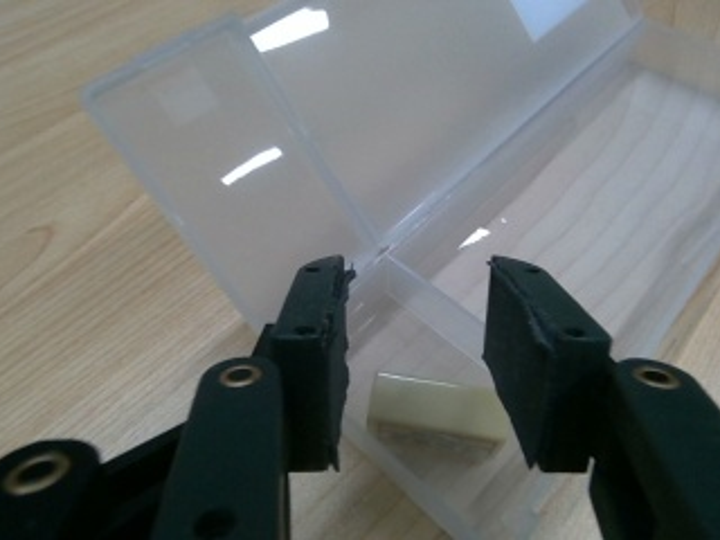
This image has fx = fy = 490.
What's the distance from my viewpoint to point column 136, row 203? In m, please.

0.182 m

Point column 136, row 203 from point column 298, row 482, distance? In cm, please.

11.8 cm

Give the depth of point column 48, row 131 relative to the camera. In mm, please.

205 mm

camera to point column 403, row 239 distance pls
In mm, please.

146 mm

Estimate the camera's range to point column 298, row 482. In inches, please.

5.0 in

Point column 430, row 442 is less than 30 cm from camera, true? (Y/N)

Y

